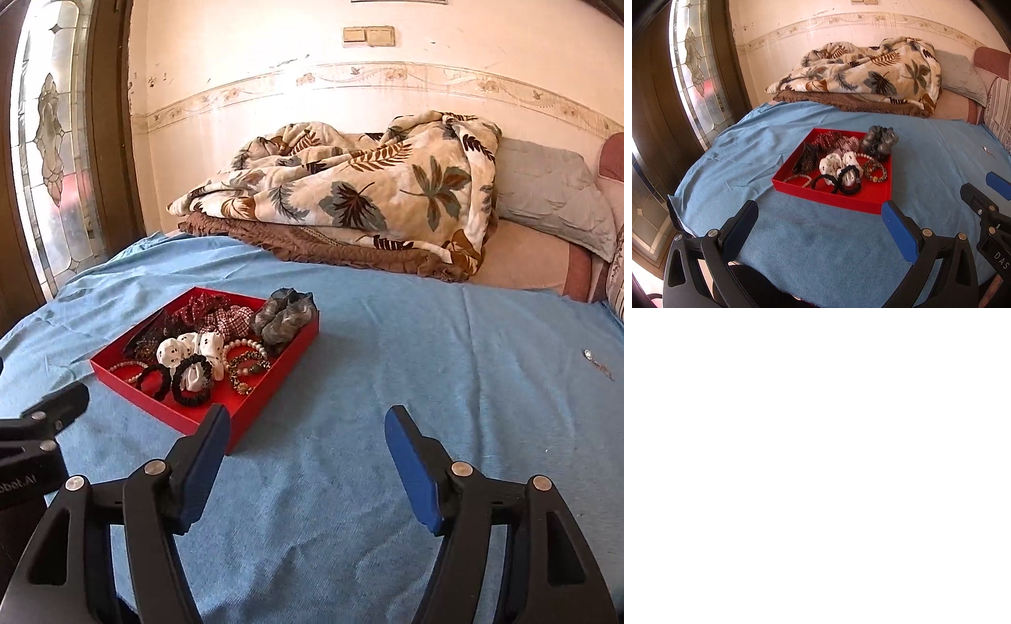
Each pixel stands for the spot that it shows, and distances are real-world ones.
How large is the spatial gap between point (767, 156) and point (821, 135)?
0.175 m

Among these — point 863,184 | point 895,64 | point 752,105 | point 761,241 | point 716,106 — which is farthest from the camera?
point 752,105

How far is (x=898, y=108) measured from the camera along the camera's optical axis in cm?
55.8

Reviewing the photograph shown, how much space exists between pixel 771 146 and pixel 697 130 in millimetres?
727

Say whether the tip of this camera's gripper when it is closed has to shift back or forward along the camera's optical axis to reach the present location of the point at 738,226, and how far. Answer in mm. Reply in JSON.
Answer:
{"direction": "back", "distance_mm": 57}

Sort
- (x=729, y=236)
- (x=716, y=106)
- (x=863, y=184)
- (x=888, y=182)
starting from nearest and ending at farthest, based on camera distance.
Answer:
(x=729, y=236) → (x=888, y=182) → (x=863, y=184) → (x=716, y=106)

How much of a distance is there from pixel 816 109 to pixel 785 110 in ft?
0.519

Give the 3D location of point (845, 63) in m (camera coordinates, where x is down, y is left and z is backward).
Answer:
(-0.450, -0.116, -0.576)

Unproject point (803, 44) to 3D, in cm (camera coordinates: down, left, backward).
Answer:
(-79.7, 11.8, -77.6)

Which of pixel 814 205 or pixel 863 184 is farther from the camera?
pixel 863 184

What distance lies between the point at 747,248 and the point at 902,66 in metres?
0.779

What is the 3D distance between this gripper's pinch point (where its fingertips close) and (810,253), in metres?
0.133

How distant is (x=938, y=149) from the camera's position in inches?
13.84

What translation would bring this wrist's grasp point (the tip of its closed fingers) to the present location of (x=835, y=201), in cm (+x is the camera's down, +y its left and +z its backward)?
(4.2, -2.8, -12.3)

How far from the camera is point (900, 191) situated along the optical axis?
0.884ft

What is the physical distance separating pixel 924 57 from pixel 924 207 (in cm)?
65.2

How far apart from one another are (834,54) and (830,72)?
241 millimetres

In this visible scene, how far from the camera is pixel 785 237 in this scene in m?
0.218

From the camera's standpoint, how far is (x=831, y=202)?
260 mm

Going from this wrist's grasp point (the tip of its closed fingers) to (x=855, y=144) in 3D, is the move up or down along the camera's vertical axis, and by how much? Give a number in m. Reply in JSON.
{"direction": "up", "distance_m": 0.072}

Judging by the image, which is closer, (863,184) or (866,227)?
(866,227)

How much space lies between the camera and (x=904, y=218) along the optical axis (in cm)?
7.9

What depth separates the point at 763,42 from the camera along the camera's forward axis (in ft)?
2.660

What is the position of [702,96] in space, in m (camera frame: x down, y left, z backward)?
(-0.436, 0.814, -0.692)

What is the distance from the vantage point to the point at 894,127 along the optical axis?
475 mm

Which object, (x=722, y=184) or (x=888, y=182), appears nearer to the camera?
(x=888, y=182)

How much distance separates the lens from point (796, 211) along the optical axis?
260 mm
